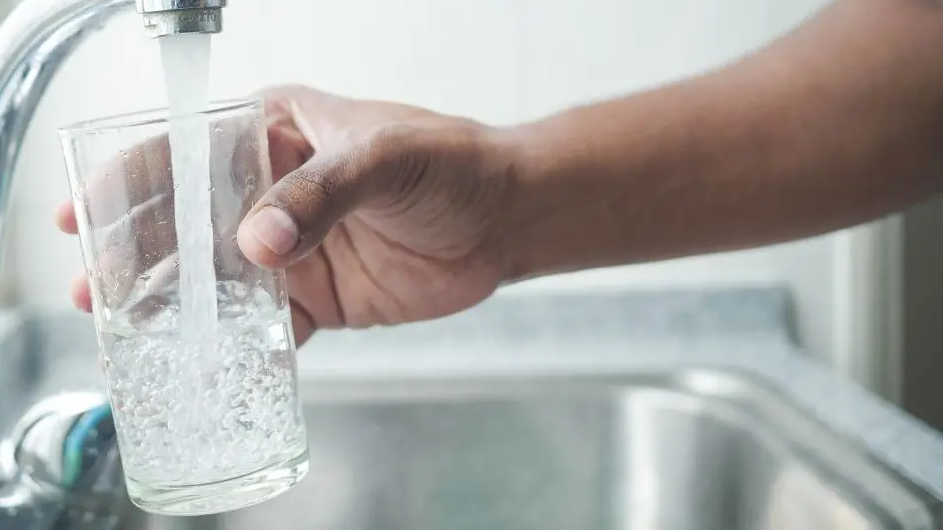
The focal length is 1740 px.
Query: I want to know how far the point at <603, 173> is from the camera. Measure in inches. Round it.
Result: 30 in
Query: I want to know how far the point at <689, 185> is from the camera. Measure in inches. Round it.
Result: 31 in
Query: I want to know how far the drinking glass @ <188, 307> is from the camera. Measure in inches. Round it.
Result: 23 in
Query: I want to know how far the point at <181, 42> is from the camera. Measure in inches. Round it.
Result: 22 in
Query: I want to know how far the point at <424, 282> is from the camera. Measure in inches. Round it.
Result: 32 in
